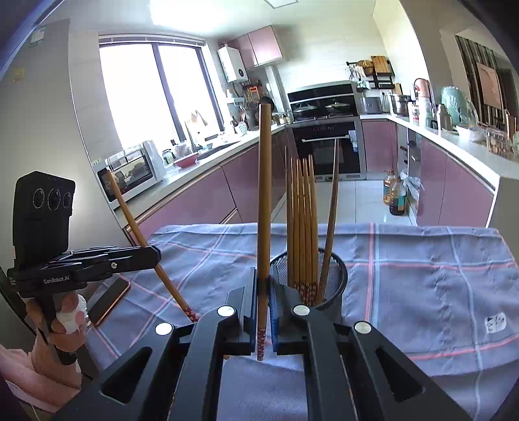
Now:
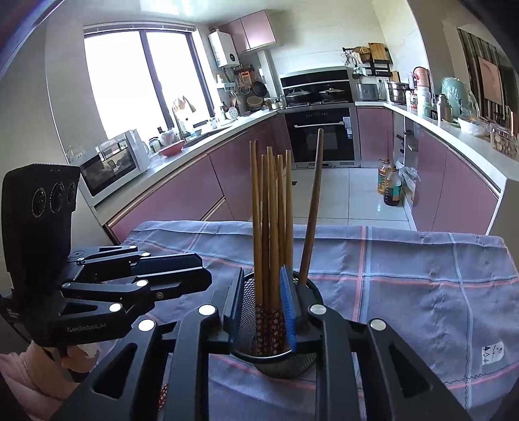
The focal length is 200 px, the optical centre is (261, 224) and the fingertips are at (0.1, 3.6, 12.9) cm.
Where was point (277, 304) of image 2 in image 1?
[310, 279]
